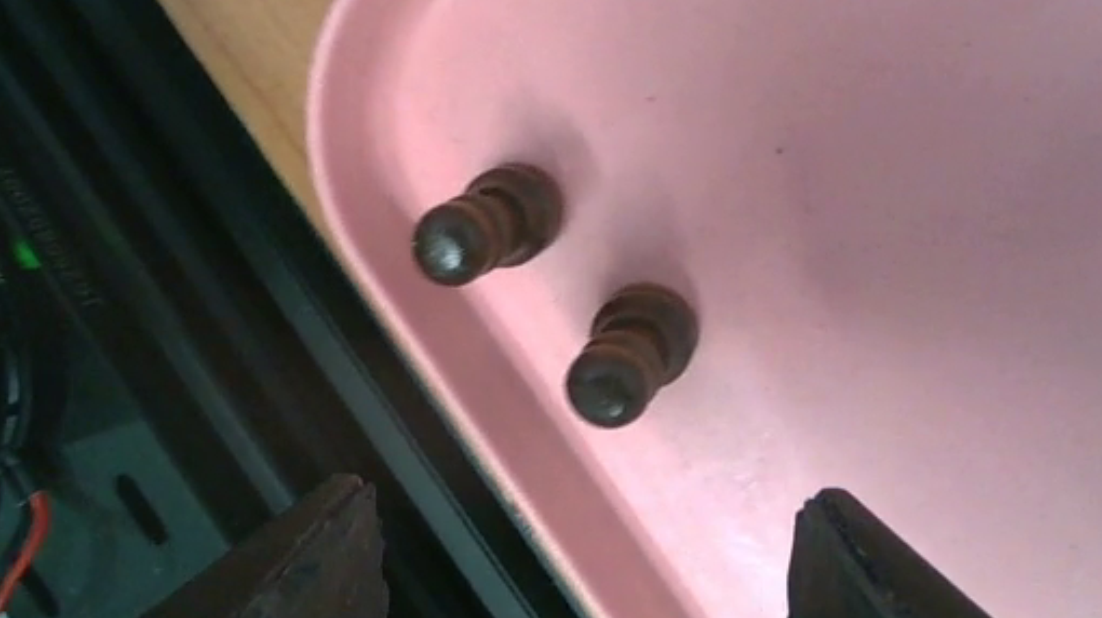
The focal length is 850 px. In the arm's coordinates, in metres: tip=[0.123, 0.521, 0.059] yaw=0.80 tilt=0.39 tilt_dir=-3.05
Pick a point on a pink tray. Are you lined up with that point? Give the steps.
Pink tray: at (932, 37)
Going straight down, the gripper lands at: (670, 401)
Gap right in the picture ~ 0.033 m
Gap up in the picture ~ 0.055 m
Picture right, in the arm's axes = (cos(yaw), sin(yaw)) = (cos(0.80), sin(0.80)) = (0.697, 0.717)
Picture up, in the arm's axes = (-sin(yaw), cos(yaw)) = (-0.717, 0.697)
Move = gap right * picture right + gap up * picture up = 0.033 * (0.697, 0.717) + 0.055 * (-0.717, 0.697) = (-0.016, 0.062) m
New position = tip + move = (0.123, 0.521) + (-0.016, 0.062) = (0.107, 0.583) m
Distance to move = sqrt((-0.016)**2 + 0.062**2) = 0.064 m
Lined up (within 0.02 m)? 0.064 >= 0.02, so no
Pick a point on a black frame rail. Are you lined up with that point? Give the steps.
Black frame rail: at (202, 396)
Going straight down, the gripper lands at: (670, 401)
Gap right in the picture ~ -0.094 m
Gap up in the picture ~ -0.013 m
Picture right, in the arm's axes = (cos(yaw), sin(yaw)) = (cos(0.80), sin(0.80)) = (0.697, 0.717)
Picture up, in the arm's axes = (-sin(yaw), cos(yaw)) = (-0.717, 0.697)
Move = gap right * picture right + gap up * picture up = -0.094 * (0.697, 0.717) + (-0.013) * (-0.717, 0.697) = (-0.056, -0.076) m
New position = tip + move = (0.123, 0.521) + (-0.056, -0.076) = (0.067, 0.445) m
Distance to move = sqrt((-0.056)**2 + (-0.076)**2) = 0.094 m
Lined up (within 0.02 m)? 0.094 >= 0.02, so no
